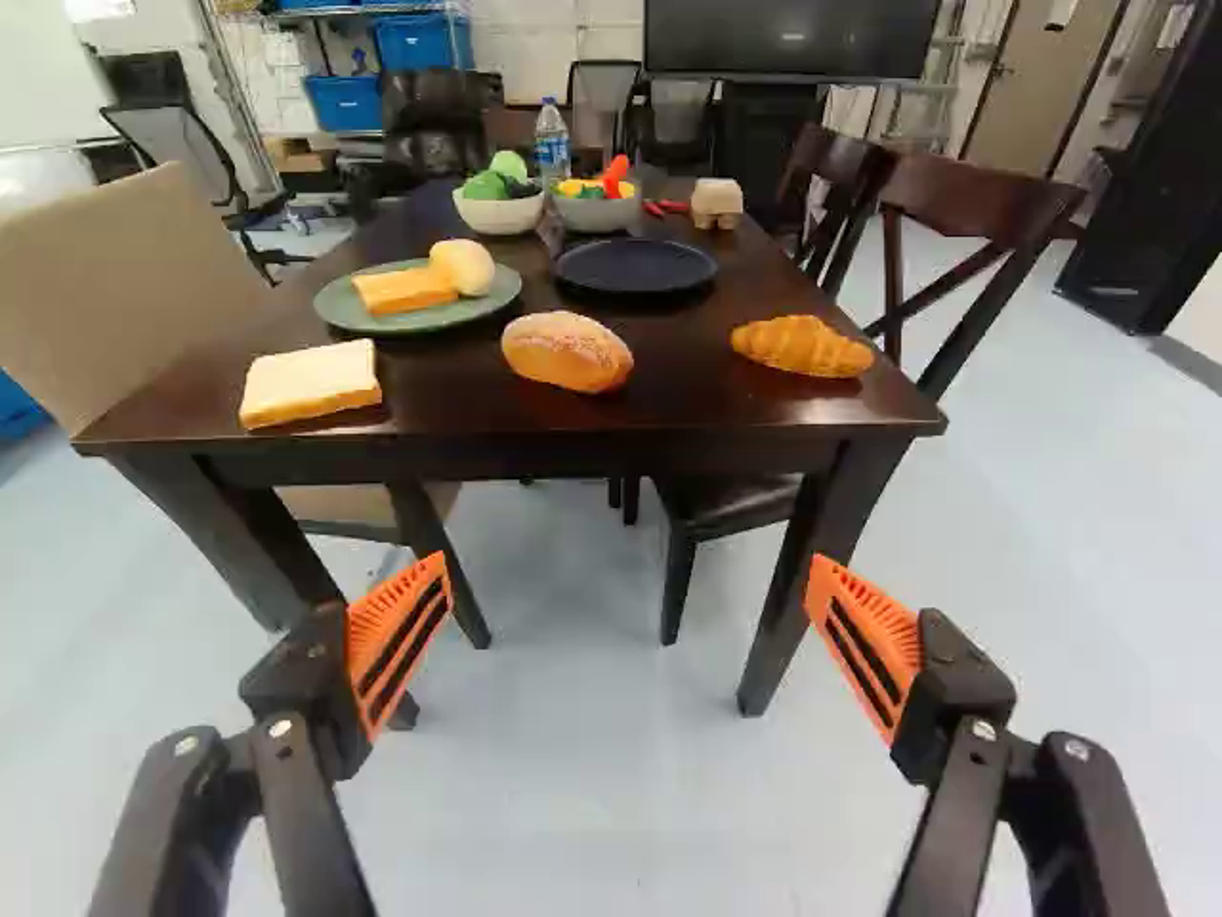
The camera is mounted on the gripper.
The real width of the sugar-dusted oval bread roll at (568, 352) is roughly 6.9 cm.
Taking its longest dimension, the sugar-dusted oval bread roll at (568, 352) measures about 12.7 cm.
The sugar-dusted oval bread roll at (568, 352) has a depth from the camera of 41.0 cm.
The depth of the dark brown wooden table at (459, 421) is 40.2 cm.
